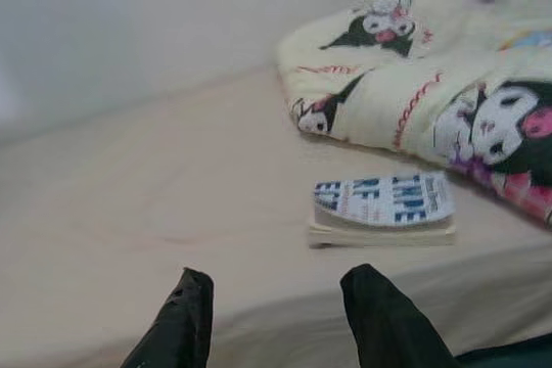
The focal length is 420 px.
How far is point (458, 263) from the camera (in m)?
0.544
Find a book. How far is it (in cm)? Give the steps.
Pixel: (395, 210)
Endpoints: (312, 210), (453, 208)
Apparent span = √((453 - 312)² + (210 - 208)²) = 141 px
True span ≈ 19.3 cm
Distance from the camera = focal length × true span / apparent span = 420 × 19.3 / 141 = 57.5 cm
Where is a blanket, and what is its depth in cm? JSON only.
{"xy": [450, 84], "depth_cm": 61.3}
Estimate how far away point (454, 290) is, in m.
0.554
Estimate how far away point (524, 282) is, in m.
0.543
